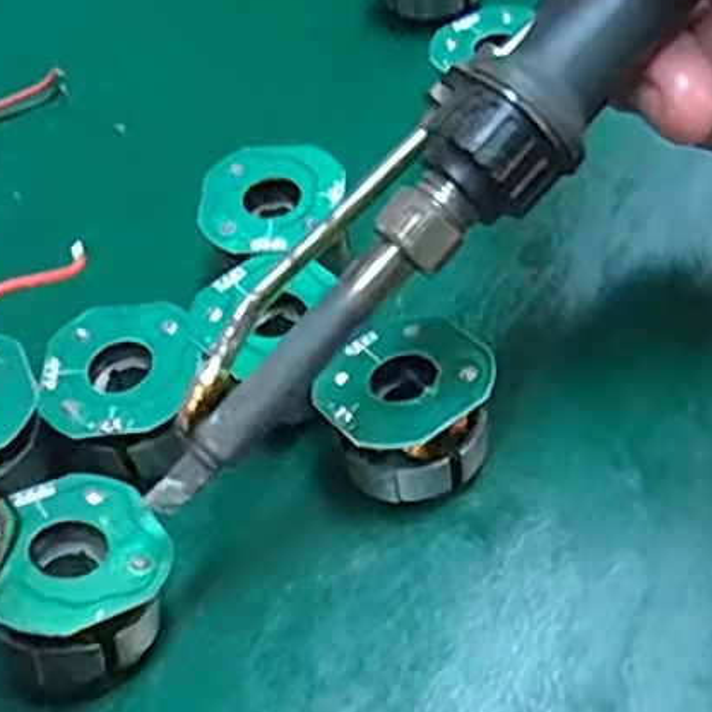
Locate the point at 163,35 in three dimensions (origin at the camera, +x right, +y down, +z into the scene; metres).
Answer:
(-0.056, -0.093, 0.297)

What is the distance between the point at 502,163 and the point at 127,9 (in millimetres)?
203

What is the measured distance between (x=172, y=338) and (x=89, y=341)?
16 mm

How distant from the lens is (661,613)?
168 mm

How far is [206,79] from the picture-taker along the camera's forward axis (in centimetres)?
27.9

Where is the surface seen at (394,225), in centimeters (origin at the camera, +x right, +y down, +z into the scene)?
(0.6, -1.9, 14.9)

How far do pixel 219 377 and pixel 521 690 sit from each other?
0.072m

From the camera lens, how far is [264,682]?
17.0 cm

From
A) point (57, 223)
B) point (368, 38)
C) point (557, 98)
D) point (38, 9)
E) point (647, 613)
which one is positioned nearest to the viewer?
point (557, 98)

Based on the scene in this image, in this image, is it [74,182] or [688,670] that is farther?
[74,182]

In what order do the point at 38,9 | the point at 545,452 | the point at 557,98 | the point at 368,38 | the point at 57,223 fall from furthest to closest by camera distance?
the point at 38,9
the point at 368,38
the point at 57,223
the point at 545,452
the point at 557,98

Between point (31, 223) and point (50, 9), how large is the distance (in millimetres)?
94

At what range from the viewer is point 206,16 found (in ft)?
0.985

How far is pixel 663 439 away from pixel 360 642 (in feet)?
0.230

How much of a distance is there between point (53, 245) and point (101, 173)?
26mm

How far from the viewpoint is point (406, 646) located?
0.563ft

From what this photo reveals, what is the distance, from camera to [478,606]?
6.85 inches

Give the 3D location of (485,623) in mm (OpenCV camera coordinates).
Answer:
(22, 46, 172)

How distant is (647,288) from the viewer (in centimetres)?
21.7

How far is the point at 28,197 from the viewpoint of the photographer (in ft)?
0.843

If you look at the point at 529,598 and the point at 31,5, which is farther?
the point at 31,5

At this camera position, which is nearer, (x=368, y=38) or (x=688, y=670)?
(x=688, y=670)

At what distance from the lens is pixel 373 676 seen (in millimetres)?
169
